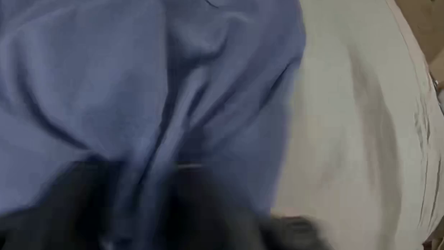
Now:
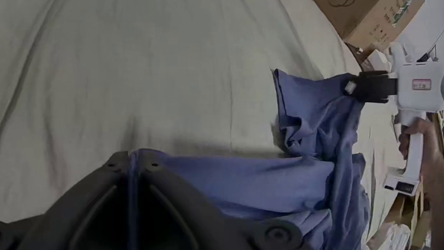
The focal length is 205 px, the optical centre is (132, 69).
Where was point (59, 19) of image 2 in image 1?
out of view
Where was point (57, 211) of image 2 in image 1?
on the gripper
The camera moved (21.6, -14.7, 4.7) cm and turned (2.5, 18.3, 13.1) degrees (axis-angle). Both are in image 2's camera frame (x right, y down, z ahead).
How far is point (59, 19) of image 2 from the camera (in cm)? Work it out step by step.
Same point in image 1: out of view, so can't triangulate
Estimated depth ≈ 27.1 cm
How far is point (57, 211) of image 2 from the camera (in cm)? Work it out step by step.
Same point in image 1: it moves with the camera, so can't triangulate
Estimated depth ≈ 5.7 cm
